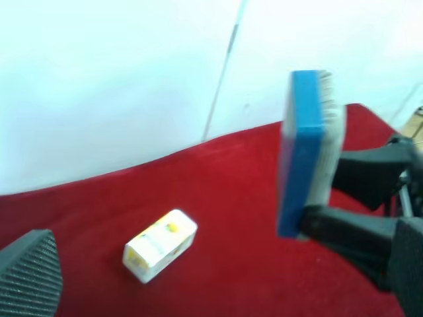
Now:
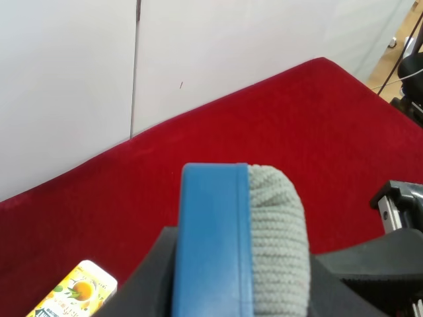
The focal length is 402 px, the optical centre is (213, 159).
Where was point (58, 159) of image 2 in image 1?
[154, 147]
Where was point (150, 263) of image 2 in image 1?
on the gripper
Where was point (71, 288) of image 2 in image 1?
[165, 225]
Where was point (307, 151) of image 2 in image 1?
hidden
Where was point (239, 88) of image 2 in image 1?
hidden
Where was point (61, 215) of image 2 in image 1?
[154, 185]
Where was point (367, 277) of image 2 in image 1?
[369, 162]
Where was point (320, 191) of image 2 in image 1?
[349, 199]
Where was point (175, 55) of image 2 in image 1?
[246, 82]
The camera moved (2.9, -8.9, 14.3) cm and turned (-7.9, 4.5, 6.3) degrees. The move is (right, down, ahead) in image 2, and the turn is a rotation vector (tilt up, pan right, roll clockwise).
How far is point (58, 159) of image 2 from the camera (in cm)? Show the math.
Match in image 1: (154, 147)
Lens distortion: small
Without the rotation = (154, 147) rotated by (7.9, -4.5, -6.3) degrees = (116, 99)
Parallax in y = 99 - 159 = -60 px
Pixels from centre = 99 - 159 = -60 px
Depth = (focal length * move down - pixels from centre * move ahead) / parallax = (402 * (-8.9) - (-60) * 14.3) / (-60) = (-3577.8 - (-858)) / (-60) = -2719.8 / (-60) = 45.3 cm
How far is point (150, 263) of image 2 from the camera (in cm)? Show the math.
Match in image 1: it moves with the camera, so can't triangulate
Depth ≈ 9.2 cm
